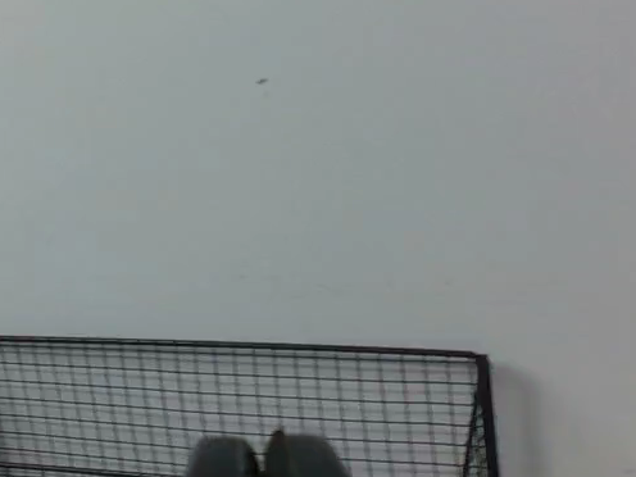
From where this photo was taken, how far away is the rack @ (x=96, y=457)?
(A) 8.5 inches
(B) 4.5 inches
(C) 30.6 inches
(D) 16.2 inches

C

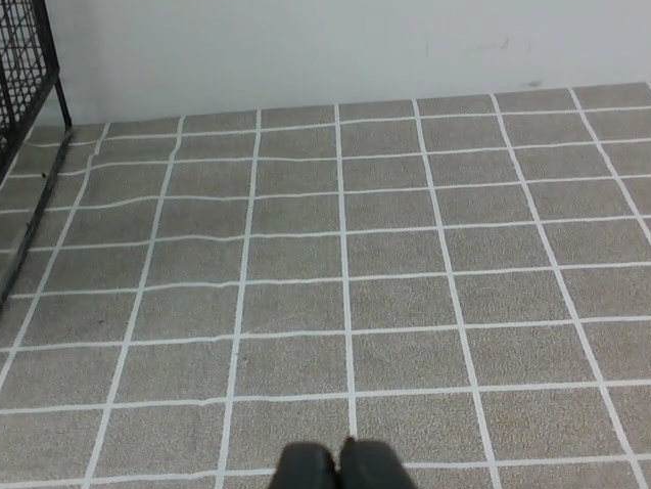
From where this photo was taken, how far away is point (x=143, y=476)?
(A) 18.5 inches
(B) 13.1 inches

B

